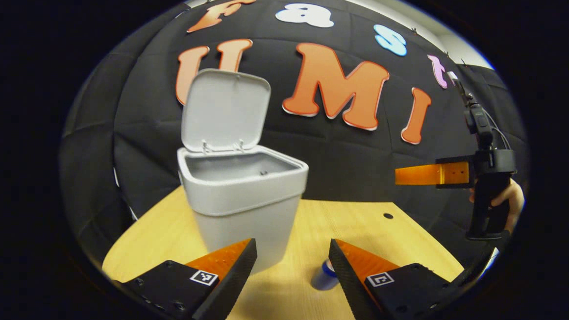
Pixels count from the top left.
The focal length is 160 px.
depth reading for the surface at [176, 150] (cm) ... 55
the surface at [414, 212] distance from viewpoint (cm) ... 69
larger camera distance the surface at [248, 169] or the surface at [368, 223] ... surface at [368, 223]
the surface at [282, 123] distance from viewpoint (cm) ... 52
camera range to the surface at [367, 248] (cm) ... 39
